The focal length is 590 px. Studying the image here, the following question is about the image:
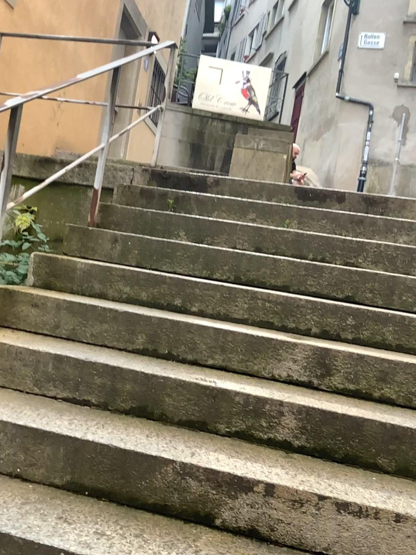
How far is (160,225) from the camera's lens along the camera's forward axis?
10.9 feet

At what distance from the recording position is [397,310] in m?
2.65

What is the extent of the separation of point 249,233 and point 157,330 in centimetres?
109

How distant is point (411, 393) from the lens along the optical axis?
213cm

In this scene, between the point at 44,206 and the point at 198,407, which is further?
the point at 44,206

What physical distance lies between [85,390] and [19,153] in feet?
11.0

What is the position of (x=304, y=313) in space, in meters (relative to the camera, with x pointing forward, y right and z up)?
(2.57, 0.42, -0.16)

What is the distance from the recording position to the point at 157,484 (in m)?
1.68

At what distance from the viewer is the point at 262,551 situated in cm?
154

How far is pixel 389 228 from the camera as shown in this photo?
134 inches

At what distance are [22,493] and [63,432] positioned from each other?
7.9 inches

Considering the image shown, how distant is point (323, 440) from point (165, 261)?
135 cm

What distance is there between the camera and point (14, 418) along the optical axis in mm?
1771

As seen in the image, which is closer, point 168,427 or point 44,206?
point 168,427

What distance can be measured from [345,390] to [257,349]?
0.36 m

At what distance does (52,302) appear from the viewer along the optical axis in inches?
96.3

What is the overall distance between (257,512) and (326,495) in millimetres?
194

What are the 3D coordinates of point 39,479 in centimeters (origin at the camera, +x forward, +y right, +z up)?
(173, -50, -60)

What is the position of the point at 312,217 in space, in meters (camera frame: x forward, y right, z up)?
(3.48, 0.61, 0.36)

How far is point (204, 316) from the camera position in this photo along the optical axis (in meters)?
2.60
